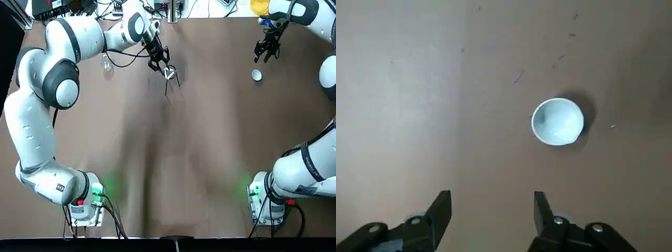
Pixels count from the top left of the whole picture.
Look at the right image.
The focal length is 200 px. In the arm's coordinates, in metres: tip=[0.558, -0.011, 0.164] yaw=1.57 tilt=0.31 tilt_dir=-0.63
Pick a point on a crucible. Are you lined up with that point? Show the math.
Crucible: pixel (558, 122)
Going straight down, the gripper lands at: (519, 125)
Error right in the image ≈ 0.055 m
Error up in the image ≈ 0.011 m
Image right, in the arm's axes = (cos(yaw), sin(yaw)) = (cos(1.57), sin(1.57)) = (0.001, 1.000)
Image up, in the arm's axes = (-sin(yaw), cos(yaw)) = (-1.000, 0.001)
Move = error right × image right + error up × image up = 0.055 × (0.001, 1.000) + 0.011 × (-1.000, 0.001) = (-0.011, 0.055) m
Target = tip + move = (0.558, -0.011) + (-0.011, 0.055) = (0.547, 0.044) m
Length of the move = √((-0.011)² + 0.055²) = 0.056 m
Lined up (within 0.02 m)? 0.056 ≥ 0.02, so no
